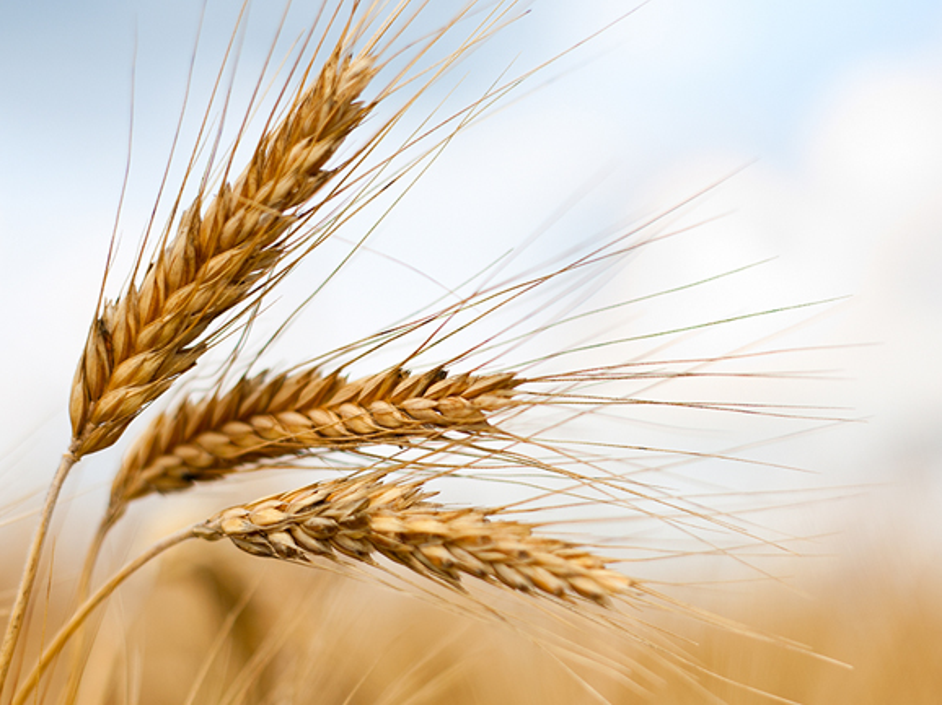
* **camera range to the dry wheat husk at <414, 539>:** 0.159 m
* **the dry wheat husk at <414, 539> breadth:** 0.015 m
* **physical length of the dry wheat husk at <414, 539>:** 0.080 m
